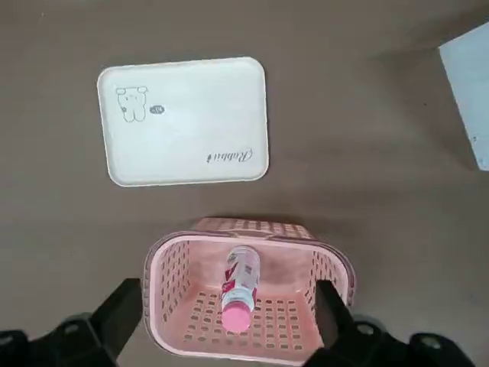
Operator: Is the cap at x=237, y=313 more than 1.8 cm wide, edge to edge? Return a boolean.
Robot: true
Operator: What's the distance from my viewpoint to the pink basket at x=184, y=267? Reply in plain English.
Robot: Maybe 56.3 cm.
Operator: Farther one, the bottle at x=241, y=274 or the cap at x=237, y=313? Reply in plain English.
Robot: The bottle is further.
